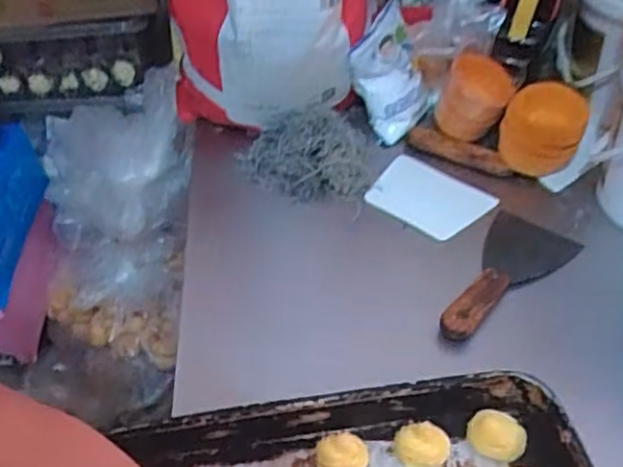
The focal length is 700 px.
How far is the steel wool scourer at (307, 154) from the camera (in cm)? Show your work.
Edges: (242, 155), (373, 155)
Physical span ~ 14.9 cm
Span in the image = 373 - 242 = 131 px
Depth = focal length * physical span / span in the image = 700 * 14.9 / 131 = 79.6 cm
